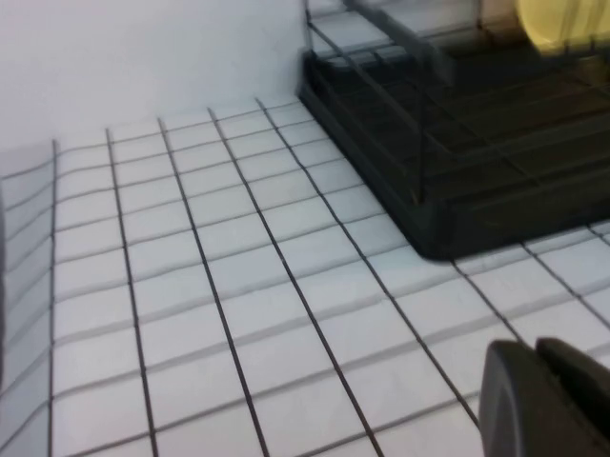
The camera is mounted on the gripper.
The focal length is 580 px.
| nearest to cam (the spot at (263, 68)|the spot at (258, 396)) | spot at (258, 396) |
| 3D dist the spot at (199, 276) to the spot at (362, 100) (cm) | 27 |
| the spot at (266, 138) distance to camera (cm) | 55 |
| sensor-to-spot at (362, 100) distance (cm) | 57 |
